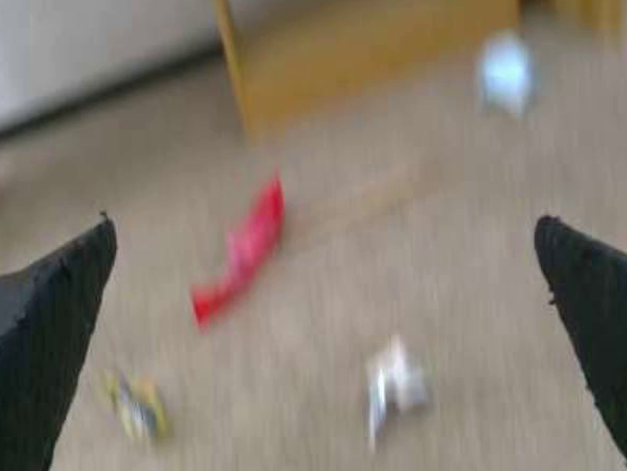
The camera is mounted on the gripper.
How far off is pixel x=475, y=353 from whoever took this picture? 55.4cm
Is pixel x=451, y=109 less than 200cm away from where the picture was taken? yes
Compute the depth of pixel x=424, y=220 in camera coordinates. 72.6cm
Compute the depth of pixel x=261, y=59 in camera coordinates. 109.8cm
depth from camera for pixel x=494, y=411 50.1cm
Tell me how far into the scene pixel x=518, y=378 sits, measured from the camera. 52.0cm
Find the depth of pixel x=161, y=189. 99.6cm
